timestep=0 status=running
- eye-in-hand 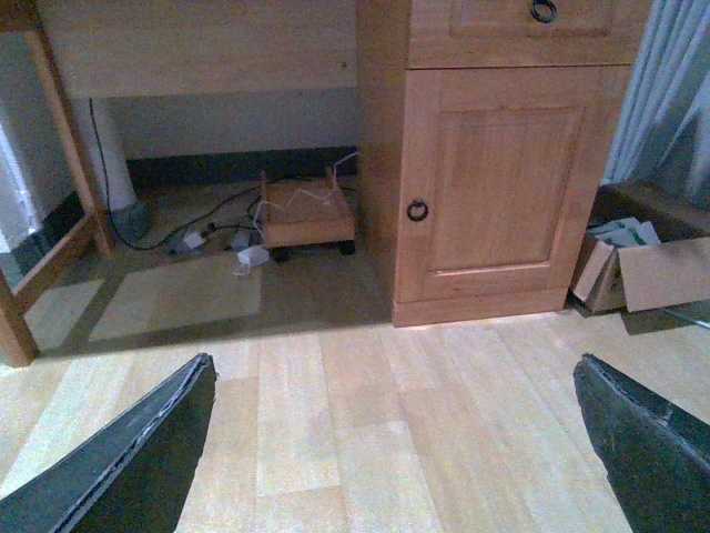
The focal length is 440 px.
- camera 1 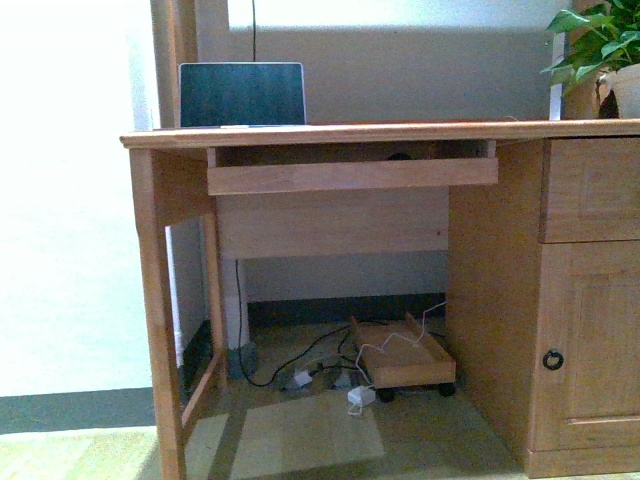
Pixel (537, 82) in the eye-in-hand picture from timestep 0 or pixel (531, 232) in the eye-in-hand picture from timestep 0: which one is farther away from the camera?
Pixel (531, 232) in the eye-in-hand picture from timestep 0.
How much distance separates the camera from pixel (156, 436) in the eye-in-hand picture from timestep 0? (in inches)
Around 3.0 in.
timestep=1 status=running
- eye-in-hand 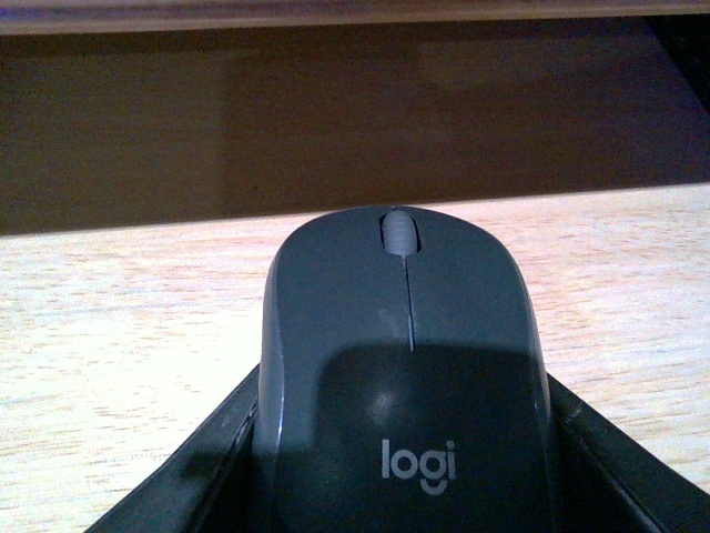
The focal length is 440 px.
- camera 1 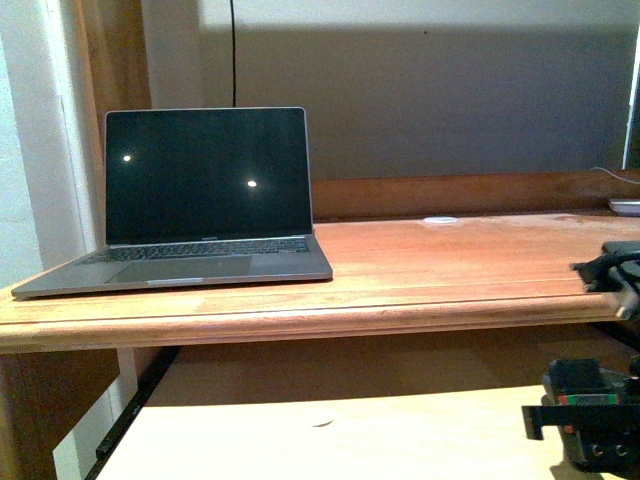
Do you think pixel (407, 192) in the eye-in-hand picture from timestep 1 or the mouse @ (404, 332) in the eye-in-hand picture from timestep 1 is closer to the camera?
The mouse @ (404, 332) in the eye-in-hand picture from timestep 1.
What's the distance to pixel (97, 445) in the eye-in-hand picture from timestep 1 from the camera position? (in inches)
Around 3.8 in.
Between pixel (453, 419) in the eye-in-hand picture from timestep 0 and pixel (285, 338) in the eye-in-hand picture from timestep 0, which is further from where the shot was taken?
Pixel (285, 338) in the eye-in-hand picture from timestep 0.
